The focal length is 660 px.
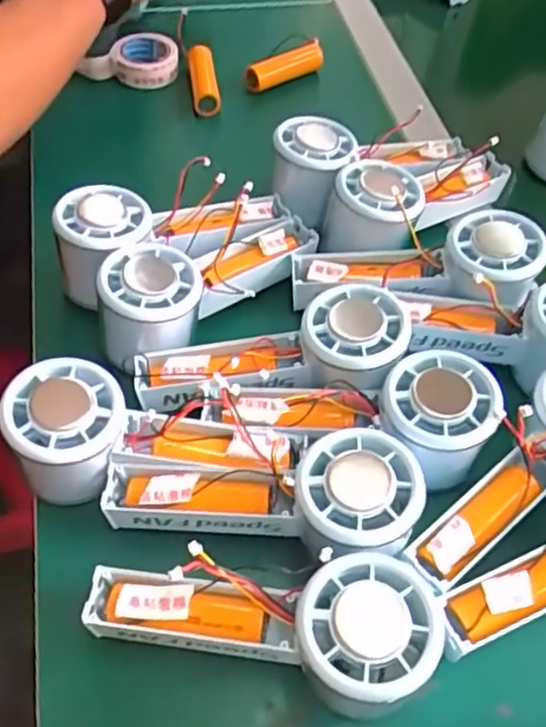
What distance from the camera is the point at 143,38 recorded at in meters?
0.577

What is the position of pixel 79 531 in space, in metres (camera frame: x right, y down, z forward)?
(-0.100, 0.087, 0.339)

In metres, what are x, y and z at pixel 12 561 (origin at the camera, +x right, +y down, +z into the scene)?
(-0.379, 0.289, 0.946)

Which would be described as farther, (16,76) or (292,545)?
(16,76)

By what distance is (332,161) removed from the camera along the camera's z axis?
1.423ft

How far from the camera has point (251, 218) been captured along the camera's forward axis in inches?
17.26

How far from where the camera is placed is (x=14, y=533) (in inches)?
35.70

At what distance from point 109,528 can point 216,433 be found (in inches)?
2.93

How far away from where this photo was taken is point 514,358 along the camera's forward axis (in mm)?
397

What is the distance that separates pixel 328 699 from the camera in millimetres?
292

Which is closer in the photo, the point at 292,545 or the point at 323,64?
the point at 292,545

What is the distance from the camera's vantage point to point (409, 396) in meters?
0.333

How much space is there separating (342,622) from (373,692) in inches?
1.08

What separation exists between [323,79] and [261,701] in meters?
0.508

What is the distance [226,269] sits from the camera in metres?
0.413

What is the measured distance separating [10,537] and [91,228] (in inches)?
26.58

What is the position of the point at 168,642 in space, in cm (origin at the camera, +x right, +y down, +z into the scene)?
(-4.7, 12.6, 29.3)

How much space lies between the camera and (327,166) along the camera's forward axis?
1.424ft

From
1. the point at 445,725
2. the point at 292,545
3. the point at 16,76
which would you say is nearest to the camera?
the point at 445,725

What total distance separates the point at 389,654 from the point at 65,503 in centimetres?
18.0

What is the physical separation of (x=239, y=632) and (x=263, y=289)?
22.3 centimetres

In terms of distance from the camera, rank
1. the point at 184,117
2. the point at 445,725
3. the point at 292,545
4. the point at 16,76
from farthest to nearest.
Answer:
the point at 184,117 > the point at 16,76 > the point at 292,545 > the point at 445,725
